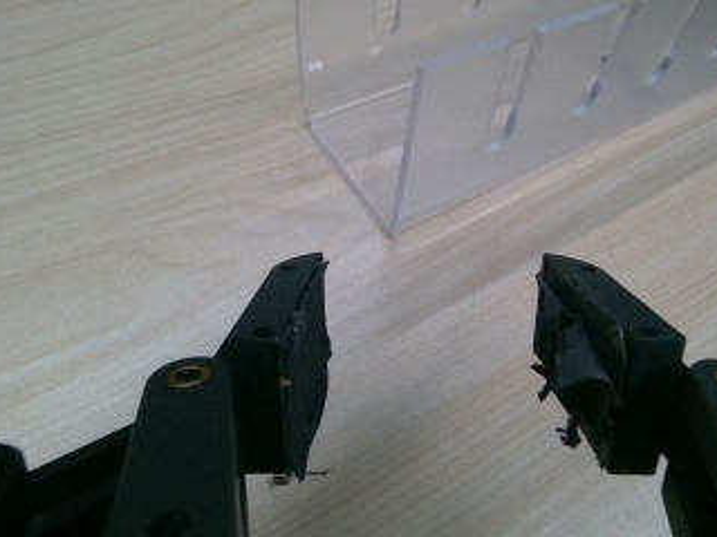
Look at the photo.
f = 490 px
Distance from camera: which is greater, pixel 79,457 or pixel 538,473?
Pixel 538,473.
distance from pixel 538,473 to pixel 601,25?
124 millimetres.
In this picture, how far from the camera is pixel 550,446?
135 millimetres.
